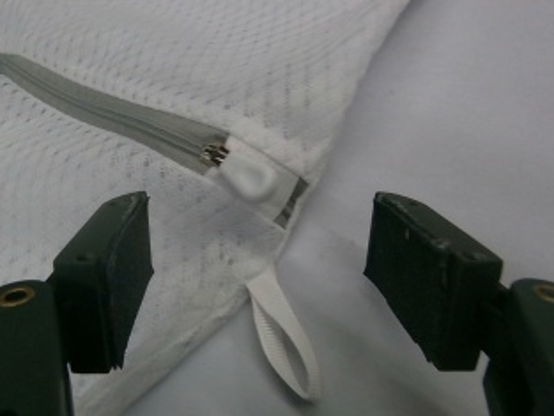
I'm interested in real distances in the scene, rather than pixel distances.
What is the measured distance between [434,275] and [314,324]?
56 mm

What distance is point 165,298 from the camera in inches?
4.68

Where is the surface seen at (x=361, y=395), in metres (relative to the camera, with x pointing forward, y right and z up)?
(0.113, 0.024, -0.054)

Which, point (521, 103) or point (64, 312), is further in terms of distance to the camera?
point (521, 103)

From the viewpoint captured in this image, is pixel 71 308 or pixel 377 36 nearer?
pixel 71 308

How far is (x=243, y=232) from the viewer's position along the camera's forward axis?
12.7 cm

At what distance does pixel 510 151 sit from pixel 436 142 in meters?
0.022

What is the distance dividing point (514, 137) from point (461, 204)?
0.033m

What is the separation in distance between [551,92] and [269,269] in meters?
0.117

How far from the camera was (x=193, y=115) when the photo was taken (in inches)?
6.16

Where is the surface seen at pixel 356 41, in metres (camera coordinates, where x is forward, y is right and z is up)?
(0.165, 0.033, 0.070)

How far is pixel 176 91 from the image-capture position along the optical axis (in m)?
0.166

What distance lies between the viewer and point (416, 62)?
0.519ft

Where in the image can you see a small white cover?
[250,179]

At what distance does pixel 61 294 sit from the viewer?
0.066 metres

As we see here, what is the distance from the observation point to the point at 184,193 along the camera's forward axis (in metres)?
0.140

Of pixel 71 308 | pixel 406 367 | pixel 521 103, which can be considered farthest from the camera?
pixel 521 103

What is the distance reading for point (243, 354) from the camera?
0.403 ft
